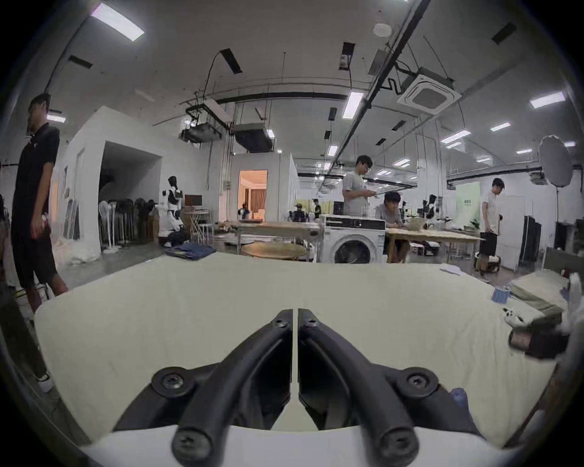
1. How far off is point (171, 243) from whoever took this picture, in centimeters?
About 298.4 centimeters
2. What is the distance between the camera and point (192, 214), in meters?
About 4.158 meters
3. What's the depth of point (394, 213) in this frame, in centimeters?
About 215.7 centimeters
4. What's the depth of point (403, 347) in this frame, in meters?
About 0.305 meters
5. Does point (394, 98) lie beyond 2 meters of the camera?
Yes
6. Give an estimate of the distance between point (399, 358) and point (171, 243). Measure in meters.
About 3.834 meters
